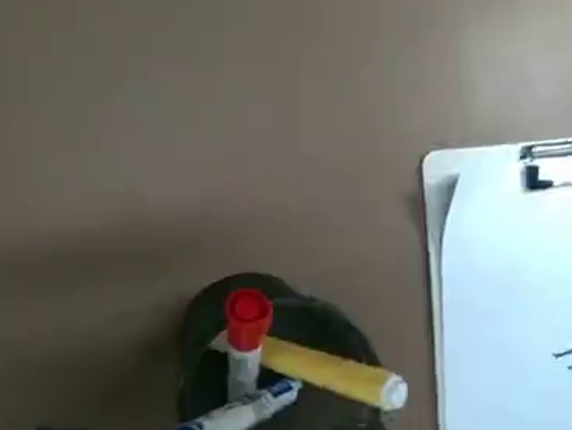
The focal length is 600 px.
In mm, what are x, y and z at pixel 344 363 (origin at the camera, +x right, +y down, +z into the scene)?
(25, 65, 258)

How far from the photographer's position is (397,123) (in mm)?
356

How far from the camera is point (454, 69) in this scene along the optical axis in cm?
36.3

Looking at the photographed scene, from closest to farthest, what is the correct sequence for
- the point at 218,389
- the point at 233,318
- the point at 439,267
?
the point at 233,318, the point at 218,389, the point at 439,267

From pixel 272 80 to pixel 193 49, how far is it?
0.152 feet

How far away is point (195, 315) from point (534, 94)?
0.24m

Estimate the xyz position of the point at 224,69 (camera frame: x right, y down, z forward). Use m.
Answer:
(-0.034, -0.080, 0.334)

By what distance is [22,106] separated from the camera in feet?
1.02

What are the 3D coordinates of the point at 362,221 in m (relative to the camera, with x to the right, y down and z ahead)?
(0.045, 0.004, 0.354)

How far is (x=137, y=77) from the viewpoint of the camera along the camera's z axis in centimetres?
32.3

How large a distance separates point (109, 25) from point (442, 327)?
260 millimetres

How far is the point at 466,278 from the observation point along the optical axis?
0.37 meters

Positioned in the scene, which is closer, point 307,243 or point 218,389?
point 218,389

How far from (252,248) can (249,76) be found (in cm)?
9.6

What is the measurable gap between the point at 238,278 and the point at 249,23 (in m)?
0.14

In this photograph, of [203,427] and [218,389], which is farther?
[218,389]

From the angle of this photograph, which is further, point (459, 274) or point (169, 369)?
point (459, 274)

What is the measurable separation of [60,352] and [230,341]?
13.5cm

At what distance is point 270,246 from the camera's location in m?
0.34

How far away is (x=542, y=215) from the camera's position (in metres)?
0.37

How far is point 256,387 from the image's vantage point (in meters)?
0.30

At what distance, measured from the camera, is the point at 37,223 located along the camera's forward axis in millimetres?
314

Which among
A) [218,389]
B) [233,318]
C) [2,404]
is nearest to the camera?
[233,318]
